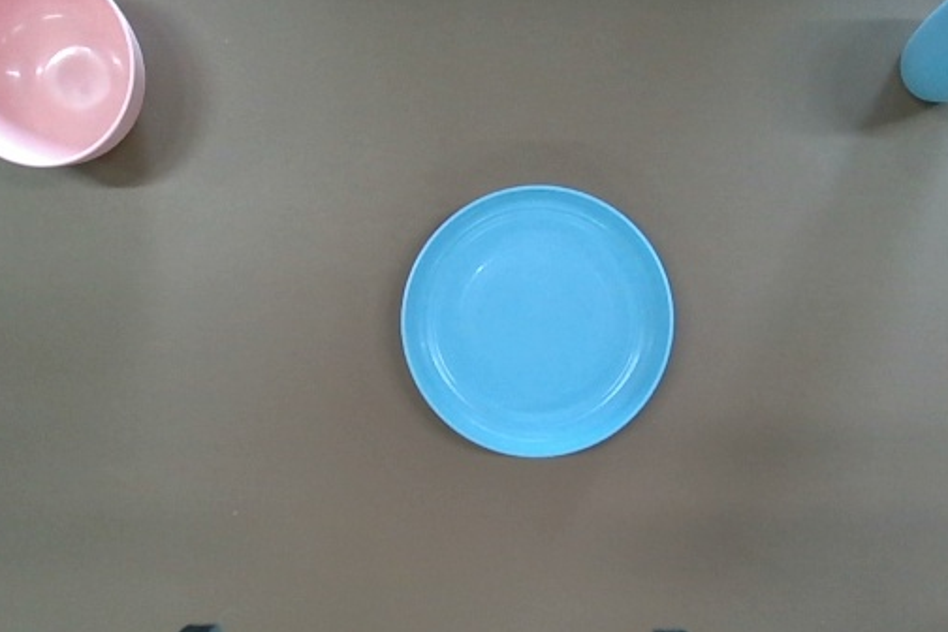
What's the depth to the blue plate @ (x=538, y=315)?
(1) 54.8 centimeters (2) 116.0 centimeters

(1) 54.8 centimeters

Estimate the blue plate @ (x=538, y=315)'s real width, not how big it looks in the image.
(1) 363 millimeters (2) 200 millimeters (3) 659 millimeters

(2) 200 millimeters

